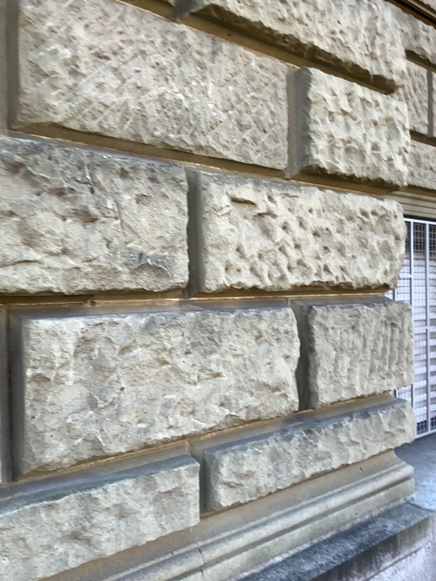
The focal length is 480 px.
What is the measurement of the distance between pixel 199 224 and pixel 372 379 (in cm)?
119

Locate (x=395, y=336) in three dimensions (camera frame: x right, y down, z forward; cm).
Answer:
(88, 26, 238)

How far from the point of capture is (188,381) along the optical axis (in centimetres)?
164

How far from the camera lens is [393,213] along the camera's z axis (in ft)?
7.95

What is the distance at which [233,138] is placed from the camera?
1879 mm

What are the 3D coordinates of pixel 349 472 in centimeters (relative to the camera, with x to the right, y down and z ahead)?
(61, 87, 222)

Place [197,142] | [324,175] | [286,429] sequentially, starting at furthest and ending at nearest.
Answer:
[324,175] > [286,429] > [197,142]

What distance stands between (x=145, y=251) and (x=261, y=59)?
101 centimetres

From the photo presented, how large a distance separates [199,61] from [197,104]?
0.16m

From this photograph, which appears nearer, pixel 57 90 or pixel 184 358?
pixel 57 90

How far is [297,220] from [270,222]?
0.51ft

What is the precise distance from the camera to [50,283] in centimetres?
136

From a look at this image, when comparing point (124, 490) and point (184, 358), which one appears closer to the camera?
point (124, 490)

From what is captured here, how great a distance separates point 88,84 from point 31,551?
137 cm

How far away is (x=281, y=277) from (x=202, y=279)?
382 millimetres

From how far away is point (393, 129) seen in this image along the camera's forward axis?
2422mm

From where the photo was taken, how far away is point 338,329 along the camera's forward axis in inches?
84.0

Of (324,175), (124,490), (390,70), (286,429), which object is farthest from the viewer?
(390,70)

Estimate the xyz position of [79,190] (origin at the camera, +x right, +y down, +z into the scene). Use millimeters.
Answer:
(-404, -275, 1411)

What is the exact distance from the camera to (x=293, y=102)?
206 cm

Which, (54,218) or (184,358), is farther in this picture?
(184,358)

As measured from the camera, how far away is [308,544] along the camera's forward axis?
1947 mm

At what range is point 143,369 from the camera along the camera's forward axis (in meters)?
1.53
